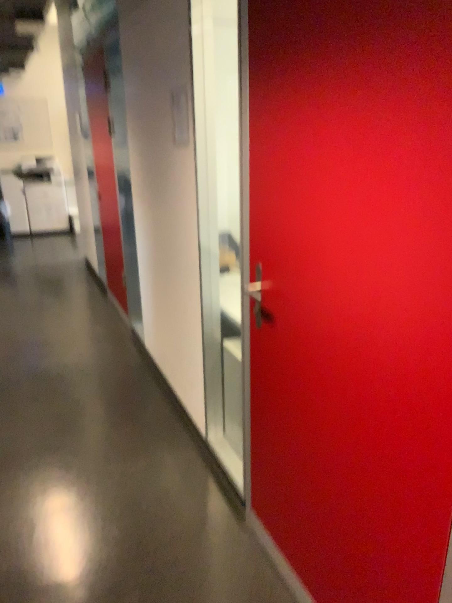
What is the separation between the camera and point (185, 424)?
2691 millimetres

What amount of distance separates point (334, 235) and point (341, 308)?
0.18 meters

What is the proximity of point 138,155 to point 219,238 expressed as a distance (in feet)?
2.69

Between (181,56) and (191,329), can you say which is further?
(191,329)

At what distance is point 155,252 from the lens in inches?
111

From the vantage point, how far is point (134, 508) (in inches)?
83.6

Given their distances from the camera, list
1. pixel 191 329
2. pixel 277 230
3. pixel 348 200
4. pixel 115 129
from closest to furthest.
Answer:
pixel 348 200, pixel 277 230, pixel 191 329, pixel 115 129

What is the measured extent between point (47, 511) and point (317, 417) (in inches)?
52.1

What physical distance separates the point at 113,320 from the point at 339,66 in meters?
3.30

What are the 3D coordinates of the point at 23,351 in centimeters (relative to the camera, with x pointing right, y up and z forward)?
(-143, -40, 360)

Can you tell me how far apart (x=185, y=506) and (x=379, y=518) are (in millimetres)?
1081

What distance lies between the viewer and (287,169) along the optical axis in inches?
55.3

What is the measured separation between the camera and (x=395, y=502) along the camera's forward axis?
1183mm

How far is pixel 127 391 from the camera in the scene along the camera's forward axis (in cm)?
303

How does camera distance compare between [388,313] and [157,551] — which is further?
[157,551]

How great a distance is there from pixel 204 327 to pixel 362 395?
1.19m

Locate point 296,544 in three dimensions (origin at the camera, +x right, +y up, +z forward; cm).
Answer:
(25, -86, 174)

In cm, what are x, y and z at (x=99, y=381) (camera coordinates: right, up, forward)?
(-79, -54, 315)

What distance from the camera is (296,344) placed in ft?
5.00

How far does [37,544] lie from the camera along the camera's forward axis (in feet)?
6.44

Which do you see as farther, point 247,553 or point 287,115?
point 247,553

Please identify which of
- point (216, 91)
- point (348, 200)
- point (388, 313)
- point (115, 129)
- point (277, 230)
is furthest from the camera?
point (115, 129)

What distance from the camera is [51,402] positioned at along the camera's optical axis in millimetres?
2934
